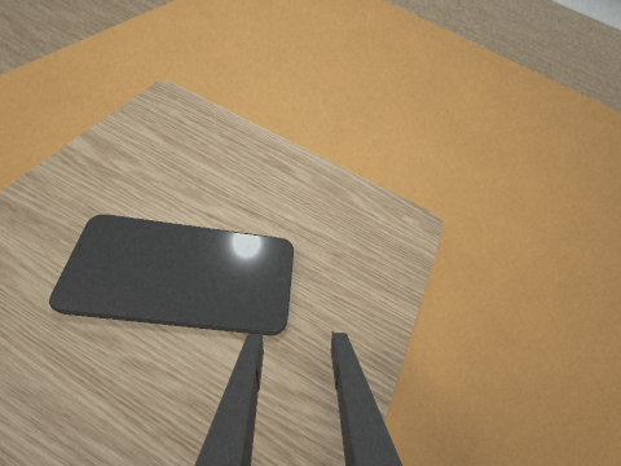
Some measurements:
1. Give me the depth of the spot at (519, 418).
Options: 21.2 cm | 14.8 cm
21.2 cm
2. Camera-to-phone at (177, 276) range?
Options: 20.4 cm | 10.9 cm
20.4 cm
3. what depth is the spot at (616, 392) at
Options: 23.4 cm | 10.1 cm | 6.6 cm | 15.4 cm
23.4 cm
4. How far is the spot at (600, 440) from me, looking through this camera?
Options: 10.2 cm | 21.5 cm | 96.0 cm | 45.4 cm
21.5 cm
